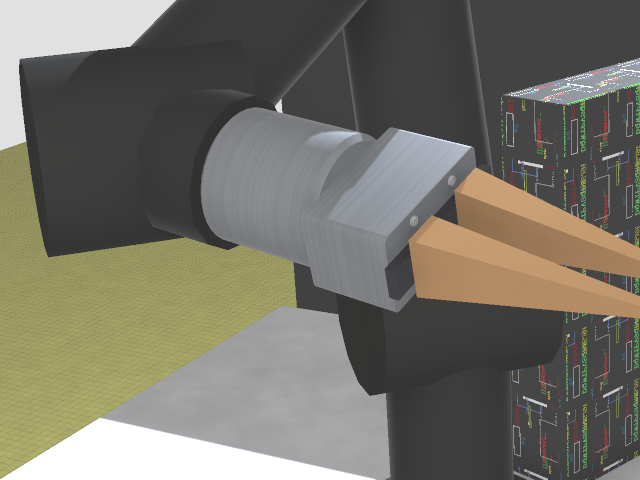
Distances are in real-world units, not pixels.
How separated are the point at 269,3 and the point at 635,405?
1.508 feet

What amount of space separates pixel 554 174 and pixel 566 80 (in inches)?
3.49

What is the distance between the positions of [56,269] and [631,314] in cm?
412.1

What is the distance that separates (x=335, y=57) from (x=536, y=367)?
1.525 feet

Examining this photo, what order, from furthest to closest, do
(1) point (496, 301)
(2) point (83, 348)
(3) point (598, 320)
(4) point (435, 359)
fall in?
(2) point (83, 348), (3) point (598, 320), (4) point (435, 359), (1) point (496, 301)

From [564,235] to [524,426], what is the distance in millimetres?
430

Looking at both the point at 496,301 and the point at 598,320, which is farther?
the point at 598,320

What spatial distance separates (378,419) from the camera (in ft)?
3.78

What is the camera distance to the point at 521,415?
3.372ft

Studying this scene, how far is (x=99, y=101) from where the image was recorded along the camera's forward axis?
70.3 cm

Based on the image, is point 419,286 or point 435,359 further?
point 435,359

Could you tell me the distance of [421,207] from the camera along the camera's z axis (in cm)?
63.9

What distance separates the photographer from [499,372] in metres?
0.87

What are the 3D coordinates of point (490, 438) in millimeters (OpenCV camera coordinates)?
(108, 125, 877)

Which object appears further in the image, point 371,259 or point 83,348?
point 83,348

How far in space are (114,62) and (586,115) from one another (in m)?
0.36

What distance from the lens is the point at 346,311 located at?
0.90m

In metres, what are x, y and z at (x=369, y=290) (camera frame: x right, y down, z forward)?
(0.023, 0.023, 0.645)

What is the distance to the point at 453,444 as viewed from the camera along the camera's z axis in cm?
87.0

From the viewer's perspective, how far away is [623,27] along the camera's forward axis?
1194 mm

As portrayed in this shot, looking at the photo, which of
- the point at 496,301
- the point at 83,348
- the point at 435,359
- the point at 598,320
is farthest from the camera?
the point at 83,348

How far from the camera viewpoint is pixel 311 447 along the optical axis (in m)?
1.11

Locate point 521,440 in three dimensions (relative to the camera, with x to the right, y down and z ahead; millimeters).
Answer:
(150, 149, 1035)
